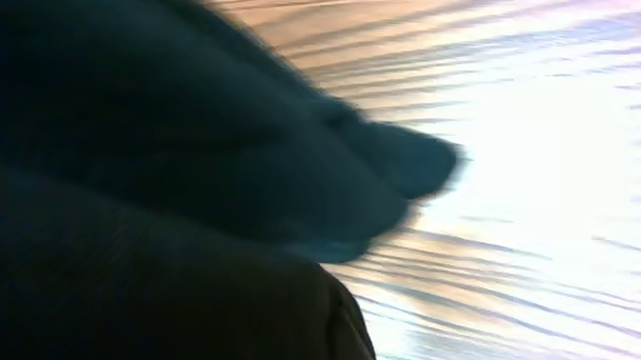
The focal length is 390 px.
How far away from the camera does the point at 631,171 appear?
6.80 inches

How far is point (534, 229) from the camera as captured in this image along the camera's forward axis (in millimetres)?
184

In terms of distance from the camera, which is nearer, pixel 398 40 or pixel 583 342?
pixel 583 342

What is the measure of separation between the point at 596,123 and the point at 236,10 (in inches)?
8.73

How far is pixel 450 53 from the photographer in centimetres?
20.9

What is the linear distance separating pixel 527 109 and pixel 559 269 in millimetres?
77

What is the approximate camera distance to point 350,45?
232 mm

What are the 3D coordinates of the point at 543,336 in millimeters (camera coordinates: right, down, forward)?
(101, 71, 177)

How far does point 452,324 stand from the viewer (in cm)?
19.1

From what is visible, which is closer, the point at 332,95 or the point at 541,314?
the point at 541,314

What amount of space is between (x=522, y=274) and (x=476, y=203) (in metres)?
0.039

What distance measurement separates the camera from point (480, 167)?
7.73 inches

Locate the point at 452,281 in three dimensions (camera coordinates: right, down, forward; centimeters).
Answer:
(6.5, 5.0, 19.4)

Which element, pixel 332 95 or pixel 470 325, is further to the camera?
pixel 332 95

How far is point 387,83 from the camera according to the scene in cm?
22.0

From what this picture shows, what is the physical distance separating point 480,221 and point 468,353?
6.4cm

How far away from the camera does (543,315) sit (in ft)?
0.583

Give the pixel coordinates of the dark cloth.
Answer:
[114,187]
